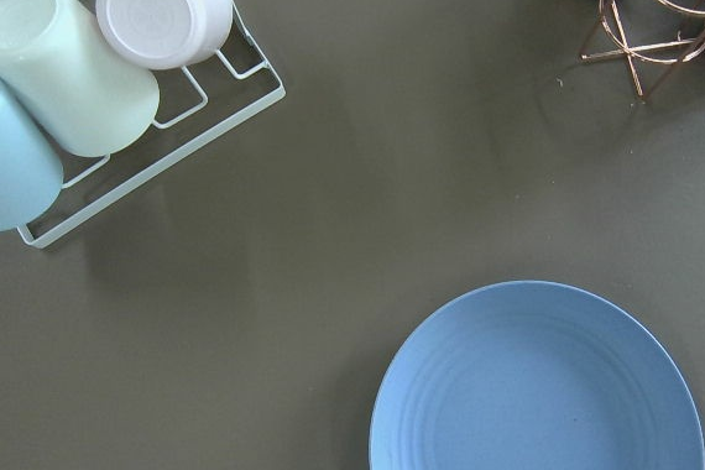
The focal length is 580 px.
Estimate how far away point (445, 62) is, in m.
0.48
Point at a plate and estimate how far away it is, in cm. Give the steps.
Pixel: (537, 417)
Edge pixels: (374, 410), (698, 410)
Size in pixels = 698 − 374 = 324 px
Real size ≈ 22.4 cm
Distance = focal length × real size ÷ size in pixels = 580 × 22.4 ÷ 324 = 40.1 cm
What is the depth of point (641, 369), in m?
0.41
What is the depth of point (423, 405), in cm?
41.3
